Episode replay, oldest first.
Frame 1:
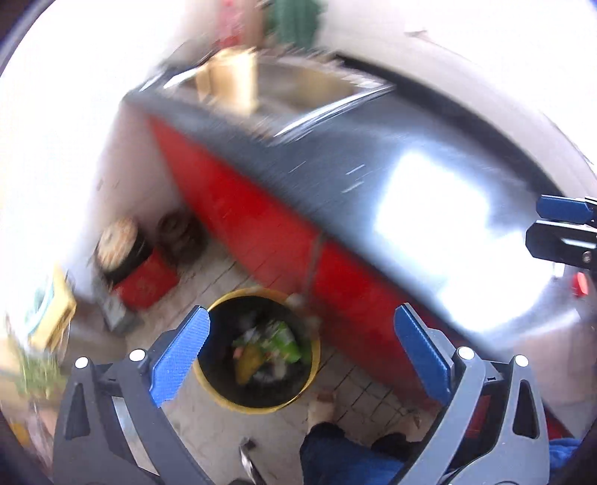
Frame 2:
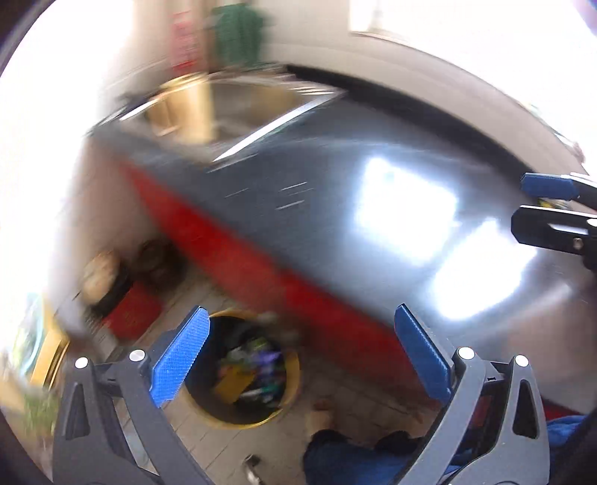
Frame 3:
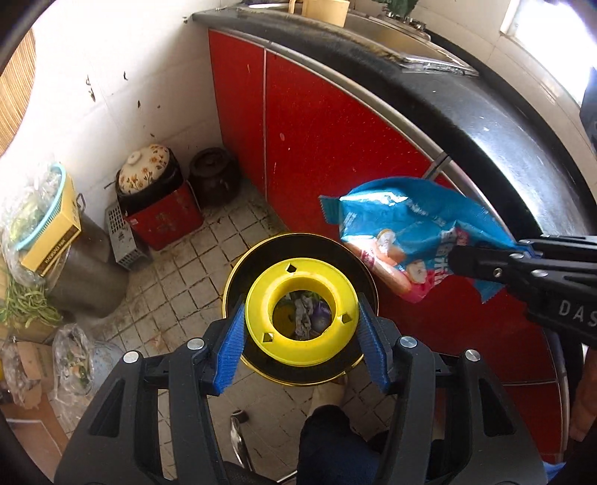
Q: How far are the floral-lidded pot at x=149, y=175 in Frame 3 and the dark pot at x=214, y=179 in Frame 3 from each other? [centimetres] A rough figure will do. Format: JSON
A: {"result_cm": 26}
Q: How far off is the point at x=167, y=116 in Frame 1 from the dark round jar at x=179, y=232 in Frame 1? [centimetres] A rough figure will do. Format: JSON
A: {"result_cm": 62}
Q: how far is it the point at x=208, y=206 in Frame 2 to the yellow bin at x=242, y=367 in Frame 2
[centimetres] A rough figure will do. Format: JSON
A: {"result_cm": 48}
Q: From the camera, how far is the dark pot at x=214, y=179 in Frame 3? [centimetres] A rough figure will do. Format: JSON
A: {"result_cm": 81}
